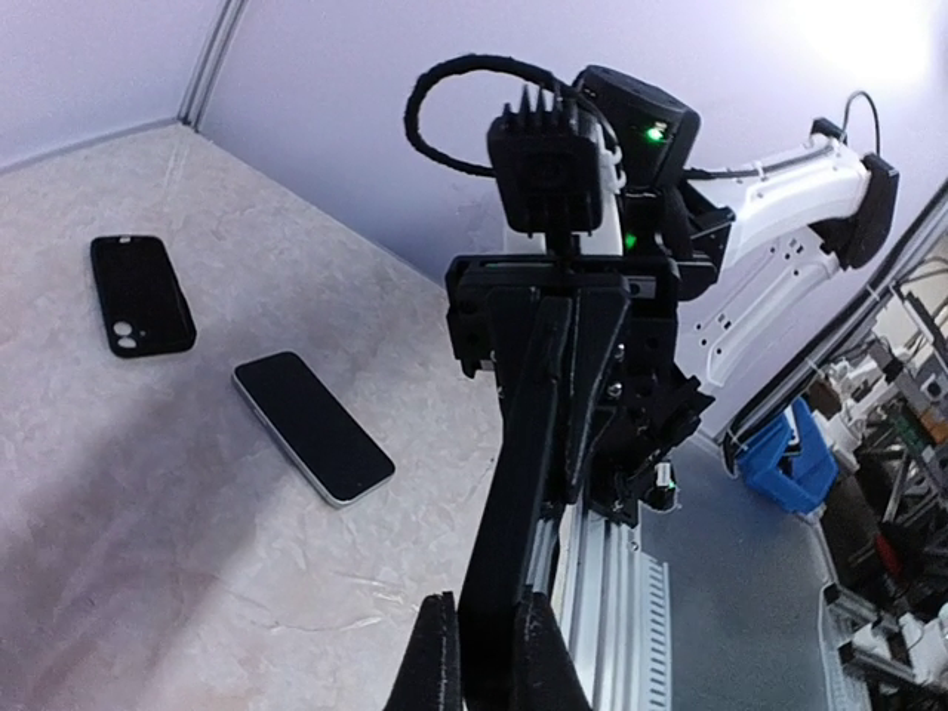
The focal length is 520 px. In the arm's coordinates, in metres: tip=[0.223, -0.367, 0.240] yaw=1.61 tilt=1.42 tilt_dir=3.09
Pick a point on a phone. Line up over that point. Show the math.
Phone: at (341, 459)
Going straight down, the gripper lands at: (482, 615)
Offset right in the image ≈ 0.008 m (as if seen from straight overhead; perspective puts the point's pixel left of the landing spot)
Offset up in the image ≈ 0.222 m
Image right, in the arm's axes = (cos(yaw), sin(yaw)) = (cos(1.61), sin(1.61)) = (-0.039, 0.999)
Image up, in the arm's axes = (-sin(yaw), cos(yaw)) = (-0.999, -0.039)
Move = offset right × image right + offset up × image up = 0.008 × (-0.039, 0.999) + 0.222 × (-0.999, -0.039) = (-0.222, -0.001) m
Target = tip + move = (0.223, -0.367) + (-0.222, -0.001) = (0.001, -0.368) m
Distance to move = √((-0.222)² + (-0.001)²) = 0.222 m
Already lined up (within 0.02 m)? 0.222 ≥ 0.02, so no
